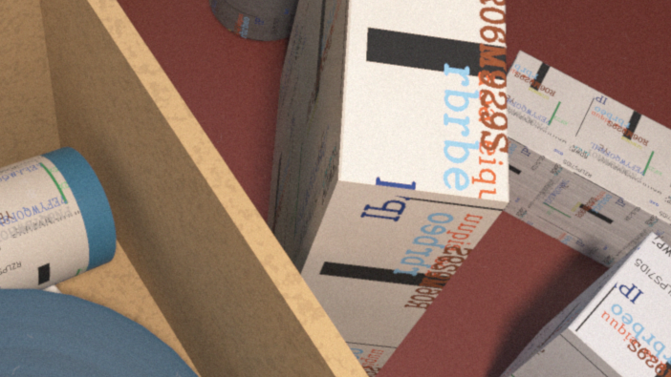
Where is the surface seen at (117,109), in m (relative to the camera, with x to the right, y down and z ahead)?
(-0.096, -0.035, 0.453)

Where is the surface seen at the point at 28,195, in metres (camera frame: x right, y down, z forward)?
(-0.143, 0.003, 0.480)

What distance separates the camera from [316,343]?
36.6cm

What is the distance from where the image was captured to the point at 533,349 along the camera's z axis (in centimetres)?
54.0

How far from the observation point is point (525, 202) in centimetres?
63.6

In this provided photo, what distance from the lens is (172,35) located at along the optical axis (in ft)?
2.196

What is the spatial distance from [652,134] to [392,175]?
326mm

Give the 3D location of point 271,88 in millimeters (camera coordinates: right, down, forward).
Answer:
(-41, -65, 665)

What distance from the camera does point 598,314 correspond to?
470mm

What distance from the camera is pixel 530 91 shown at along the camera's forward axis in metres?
0.606

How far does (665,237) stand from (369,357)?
20.8 centimetres

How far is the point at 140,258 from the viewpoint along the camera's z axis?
0.563m

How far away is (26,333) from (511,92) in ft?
0.996

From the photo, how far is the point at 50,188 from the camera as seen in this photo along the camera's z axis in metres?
0.485

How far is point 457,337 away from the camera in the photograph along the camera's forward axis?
2.012 feet
